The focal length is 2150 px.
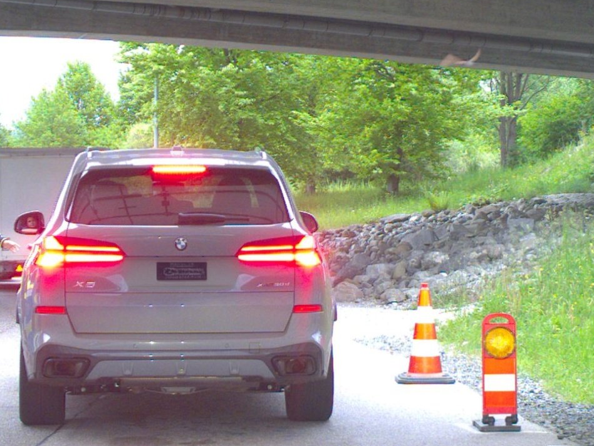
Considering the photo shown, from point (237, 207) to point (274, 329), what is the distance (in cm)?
79

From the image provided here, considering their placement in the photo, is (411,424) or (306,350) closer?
(306,350)

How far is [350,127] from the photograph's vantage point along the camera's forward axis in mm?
52910

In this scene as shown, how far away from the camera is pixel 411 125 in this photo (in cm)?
5271

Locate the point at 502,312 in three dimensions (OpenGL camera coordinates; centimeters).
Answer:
(221, -95, -2317)

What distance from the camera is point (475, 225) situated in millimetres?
39716

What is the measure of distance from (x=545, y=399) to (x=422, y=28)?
1050 inches

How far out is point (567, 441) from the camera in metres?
12.9

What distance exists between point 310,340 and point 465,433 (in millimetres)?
1240

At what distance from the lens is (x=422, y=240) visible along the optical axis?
129ft

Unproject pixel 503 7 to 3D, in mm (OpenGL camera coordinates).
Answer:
(3563, 3681, -36915)

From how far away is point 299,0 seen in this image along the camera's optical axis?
34.7 meters

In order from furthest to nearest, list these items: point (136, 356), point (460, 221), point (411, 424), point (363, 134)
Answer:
1. point (363, 134)
2. point (460, 221)
3. point (411, 424)
4. point (136, 356)

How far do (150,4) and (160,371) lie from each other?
2630cm

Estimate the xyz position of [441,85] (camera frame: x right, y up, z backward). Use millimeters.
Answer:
(3567, 3374, -52990)

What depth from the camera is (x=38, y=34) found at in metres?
38.8

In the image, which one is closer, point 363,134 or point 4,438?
point 4,438

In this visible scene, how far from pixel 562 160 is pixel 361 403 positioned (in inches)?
1598

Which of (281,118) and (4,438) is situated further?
(281,118)

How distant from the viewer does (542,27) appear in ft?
123

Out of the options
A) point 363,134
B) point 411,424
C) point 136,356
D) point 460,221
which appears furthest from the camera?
point 363,134

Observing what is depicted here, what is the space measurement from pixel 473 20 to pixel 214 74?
18570 millimetres

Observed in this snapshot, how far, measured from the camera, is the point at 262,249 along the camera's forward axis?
1278 cm
